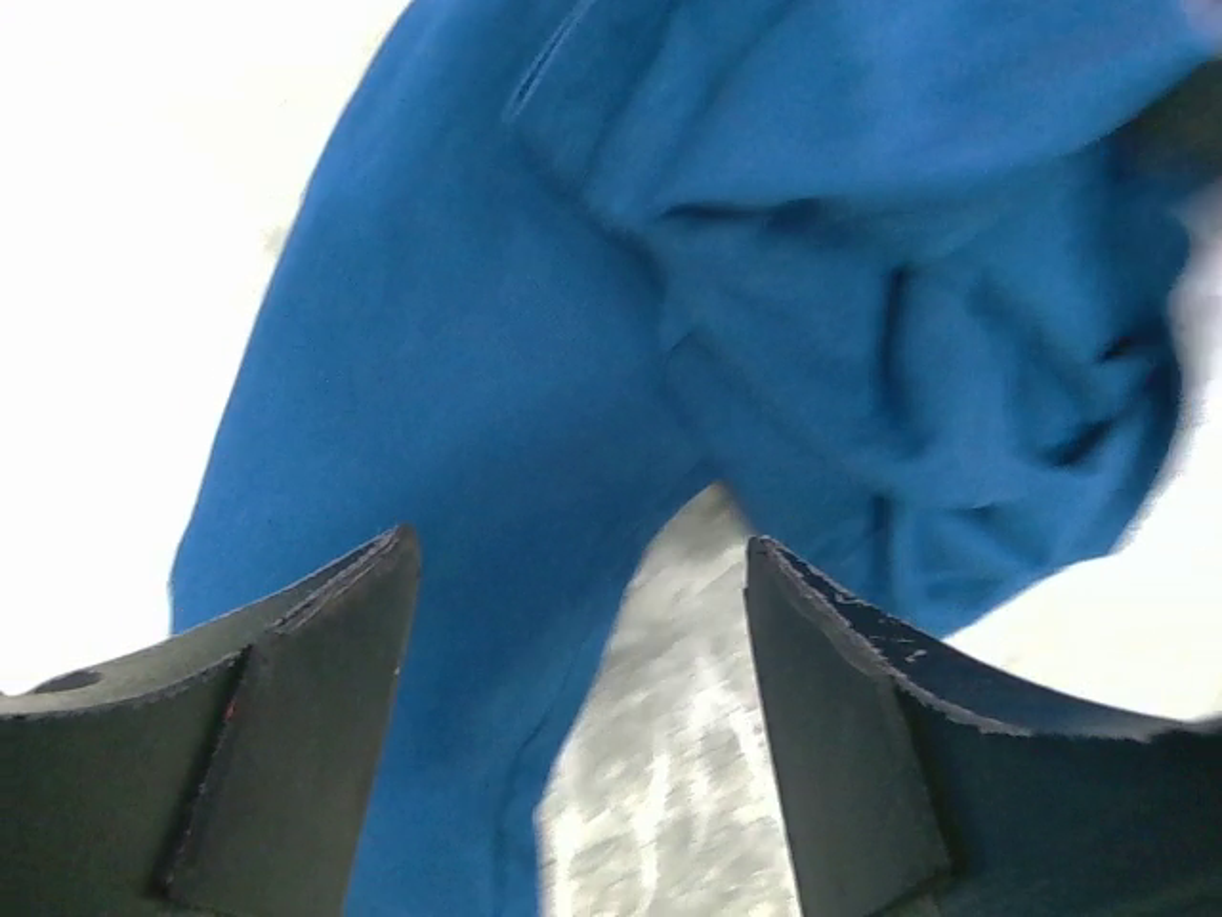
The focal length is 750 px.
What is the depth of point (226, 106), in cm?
19.3
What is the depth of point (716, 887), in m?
0.242
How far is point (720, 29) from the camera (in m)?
0.184
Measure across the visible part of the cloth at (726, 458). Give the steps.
True size ≈ 28.8 cm
Endpoints: (210, 458), (1161, 458)
Size in the image = 1161 − 210 = 951 px
